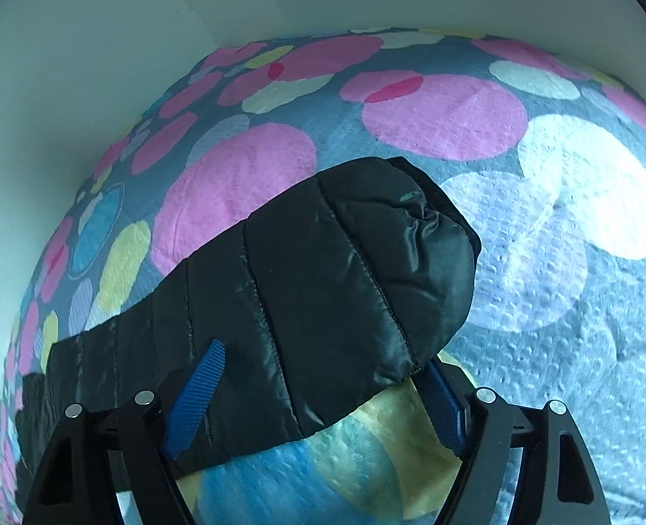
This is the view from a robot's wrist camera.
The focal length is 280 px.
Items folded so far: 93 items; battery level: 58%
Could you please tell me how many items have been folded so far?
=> So far, 93 items have been folded.
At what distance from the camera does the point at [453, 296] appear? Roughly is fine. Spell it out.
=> nine centimetres
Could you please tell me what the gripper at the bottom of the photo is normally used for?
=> It is normally used for grasping, holding and moving objects.
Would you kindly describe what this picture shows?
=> A shiny black quilted item, which looks like part of a padded garment, lies on fabric patterned with colourful circles, with a two-fingered gripper with blue pads reaching in from the bottom edge.
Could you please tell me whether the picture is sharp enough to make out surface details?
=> Yes, it is reasonably sharp, and details such as stitching and fabric texture can be made out.
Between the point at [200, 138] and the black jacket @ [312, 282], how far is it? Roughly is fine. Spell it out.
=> twenty-nine centimetres
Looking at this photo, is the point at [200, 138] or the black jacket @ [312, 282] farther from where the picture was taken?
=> the point at [200, 138]
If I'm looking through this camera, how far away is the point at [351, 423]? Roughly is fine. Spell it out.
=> eleven centimetres
